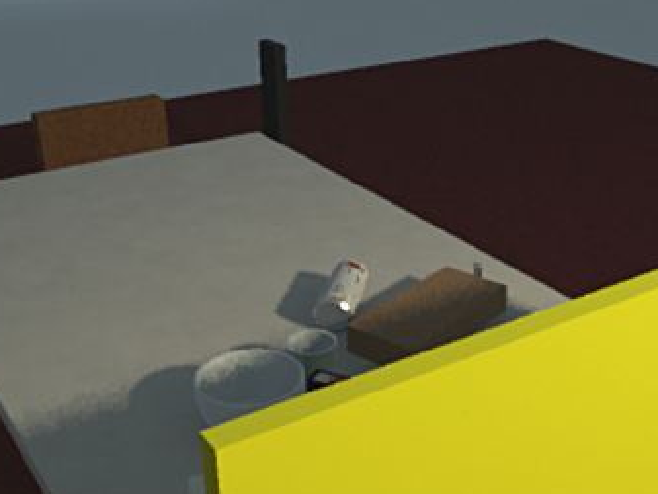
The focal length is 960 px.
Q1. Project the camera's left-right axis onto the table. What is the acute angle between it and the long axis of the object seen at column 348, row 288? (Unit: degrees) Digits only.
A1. 77

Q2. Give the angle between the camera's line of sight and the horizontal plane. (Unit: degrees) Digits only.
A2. 24

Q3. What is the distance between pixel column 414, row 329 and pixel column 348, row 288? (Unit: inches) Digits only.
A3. 5.4

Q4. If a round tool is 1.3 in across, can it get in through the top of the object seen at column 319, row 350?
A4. Yes.

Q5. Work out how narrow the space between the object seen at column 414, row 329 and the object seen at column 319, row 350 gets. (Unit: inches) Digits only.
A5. 1.9

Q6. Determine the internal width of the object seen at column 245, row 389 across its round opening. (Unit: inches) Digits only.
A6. 4.7

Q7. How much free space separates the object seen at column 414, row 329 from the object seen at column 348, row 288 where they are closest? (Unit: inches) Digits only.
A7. 1.0

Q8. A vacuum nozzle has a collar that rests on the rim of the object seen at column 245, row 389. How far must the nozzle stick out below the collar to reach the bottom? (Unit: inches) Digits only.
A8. 2.3

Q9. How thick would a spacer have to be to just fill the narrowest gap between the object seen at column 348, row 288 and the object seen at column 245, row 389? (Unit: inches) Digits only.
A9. 6.3

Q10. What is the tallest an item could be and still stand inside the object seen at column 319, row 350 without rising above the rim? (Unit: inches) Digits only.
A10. 2.1

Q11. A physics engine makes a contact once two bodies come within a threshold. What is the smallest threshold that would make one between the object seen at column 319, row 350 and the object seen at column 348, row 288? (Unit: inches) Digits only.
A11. 3.5

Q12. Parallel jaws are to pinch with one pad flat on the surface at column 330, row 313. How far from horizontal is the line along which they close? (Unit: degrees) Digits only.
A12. 1

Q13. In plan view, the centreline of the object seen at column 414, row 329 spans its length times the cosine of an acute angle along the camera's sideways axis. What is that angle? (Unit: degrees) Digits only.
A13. 49

